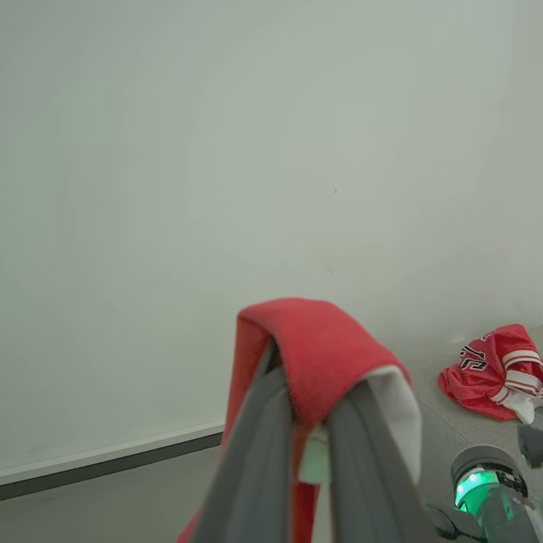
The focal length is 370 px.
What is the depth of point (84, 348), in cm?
61.8
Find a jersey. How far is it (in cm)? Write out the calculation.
Pixel: (498, 372)
Edges: (467, 410), (537, 351)
Apparent size = sqrt((537 - 467)**2 + (410 - 351)**2) = 92 px
True size ~ 13.3 cm
Depth = focal length * true size / apparent size = 370 * 13.3 / 92 = 53.5 cm
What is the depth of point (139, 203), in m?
0.575
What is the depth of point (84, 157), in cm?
51.6
